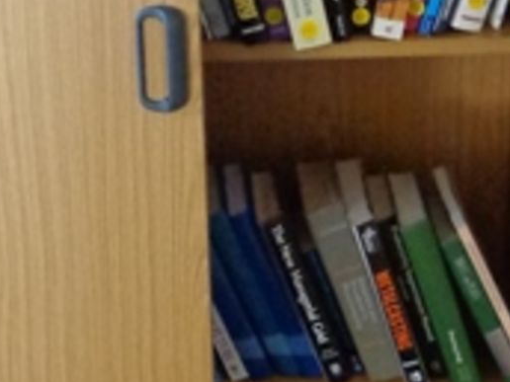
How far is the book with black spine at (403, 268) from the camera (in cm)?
172.5
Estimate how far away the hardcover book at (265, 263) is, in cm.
172.5
